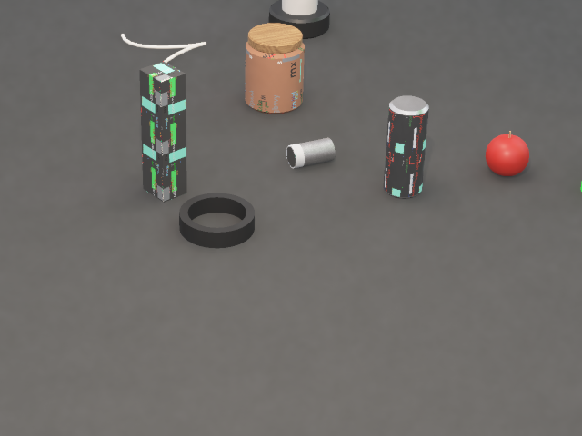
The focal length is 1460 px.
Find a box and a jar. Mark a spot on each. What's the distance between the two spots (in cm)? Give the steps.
Box: pixel (164, 131), depth ≈ 190.3 cm
Jar: pixel (274, 68), depth ≈ 213.8 cm
Difference across the image ≈ 17.6 cm
Depth difference = 213.8 − 190.3 = 23.5 cm
Distance = √(difference across the image² + depth difference²) = √(17.6² + 23.5²) = 29.4 cm
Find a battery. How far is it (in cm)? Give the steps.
Pixel: (310, 153)
Edges: (288, 157), (334, 148)
Apparent size = √((334 − 288)² + (157 − 148)²) = 47 px
Actual size ≈ 6.7 cm
Distance = focal length × actual size ÷ apparent size = 1460 × 6.7 ÷ 47 = 208.1 cm
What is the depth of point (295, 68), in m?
2.151
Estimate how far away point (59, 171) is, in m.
2.023
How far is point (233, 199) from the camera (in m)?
1.924
